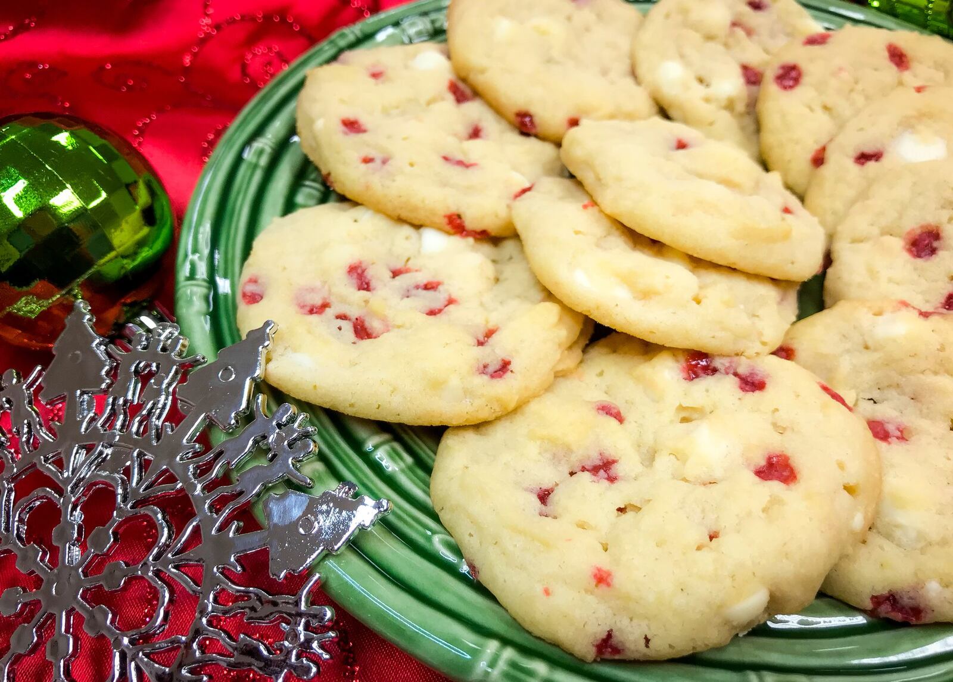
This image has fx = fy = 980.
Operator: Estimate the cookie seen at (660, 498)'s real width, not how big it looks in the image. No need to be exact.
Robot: 72 millimeters
